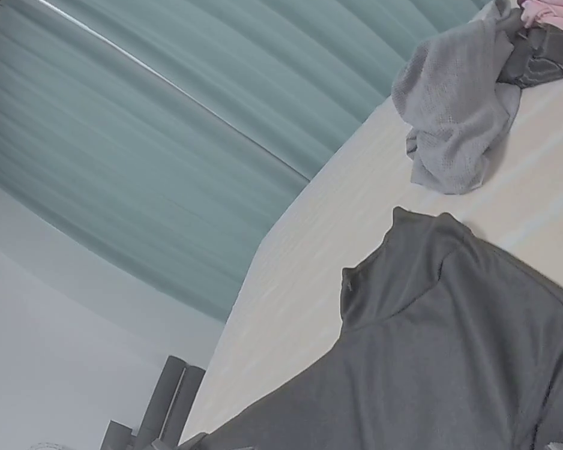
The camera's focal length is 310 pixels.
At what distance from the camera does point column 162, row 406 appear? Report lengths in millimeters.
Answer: about 2063 mm
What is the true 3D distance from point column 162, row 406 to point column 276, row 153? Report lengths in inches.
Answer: about 74.0 in
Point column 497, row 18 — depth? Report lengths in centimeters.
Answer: about 30.8 cm
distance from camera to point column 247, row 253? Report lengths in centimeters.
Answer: about 233.2 cm
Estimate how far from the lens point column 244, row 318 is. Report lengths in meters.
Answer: about 0.969 m
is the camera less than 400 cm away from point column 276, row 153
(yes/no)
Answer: yes
